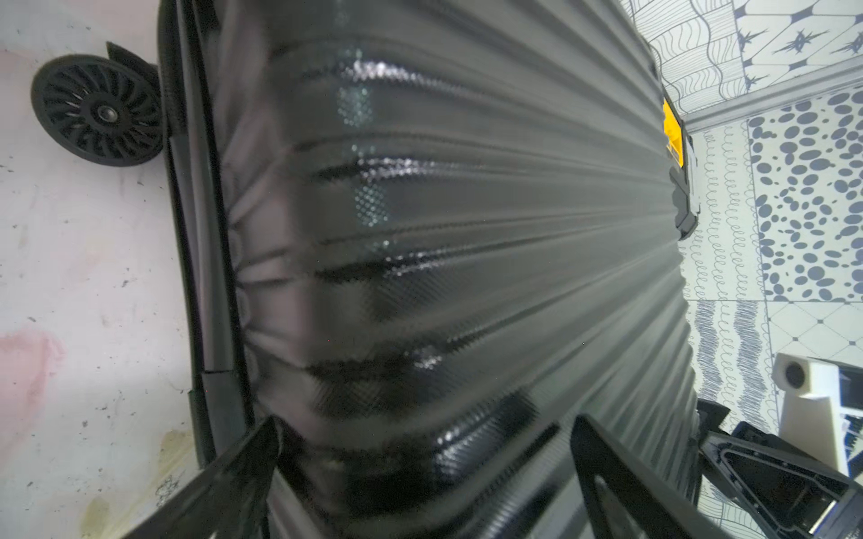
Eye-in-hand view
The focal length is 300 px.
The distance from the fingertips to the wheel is 9.6 in.
